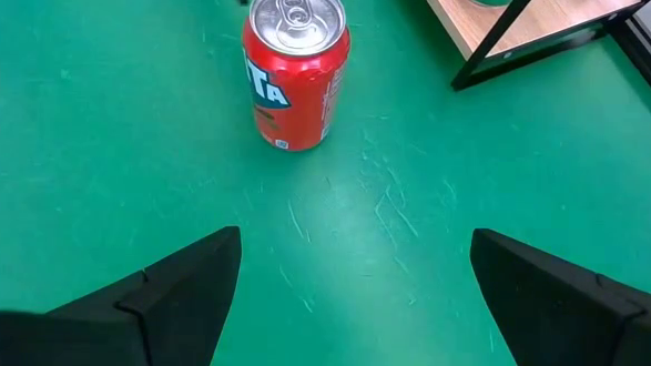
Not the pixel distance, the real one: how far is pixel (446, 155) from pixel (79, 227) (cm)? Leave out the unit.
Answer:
30.6
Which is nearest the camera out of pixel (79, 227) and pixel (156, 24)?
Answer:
pixel (79, 227)
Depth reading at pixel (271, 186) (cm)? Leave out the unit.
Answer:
29.5
